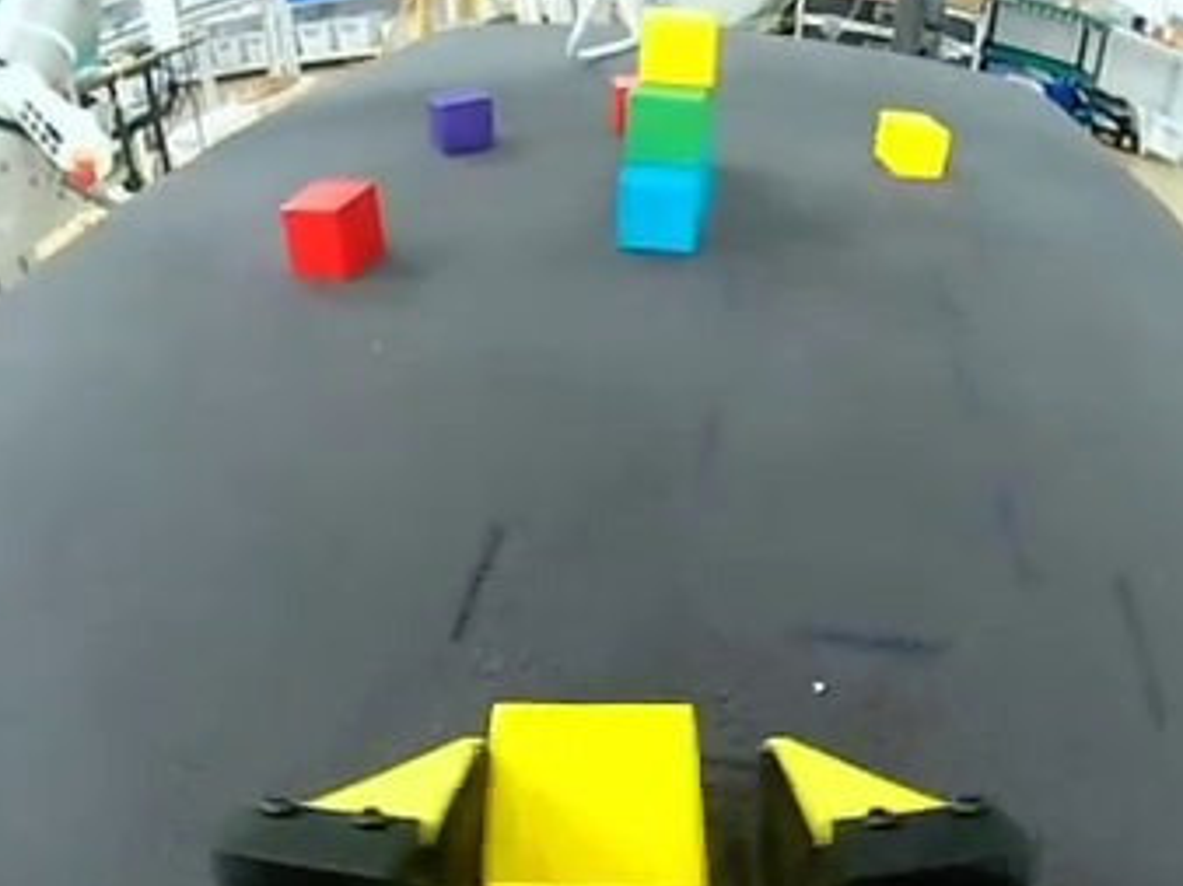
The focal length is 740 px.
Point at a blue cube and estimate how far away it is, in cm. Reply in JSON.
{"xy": [666, 201], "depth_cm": 26.8}
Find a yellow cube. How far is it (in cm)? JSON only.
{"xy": [915, 141], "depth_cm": 36.1}
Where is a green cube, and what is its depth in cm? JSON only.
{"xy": [673, 120], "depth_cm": 26.3}
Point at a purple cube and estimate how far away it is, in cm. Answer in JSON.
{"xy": [463, 120], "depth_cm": 36.3}
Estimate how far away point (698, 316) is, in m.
0.248
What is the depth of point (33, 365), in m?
0.226
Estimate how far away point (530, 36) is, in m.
0.652
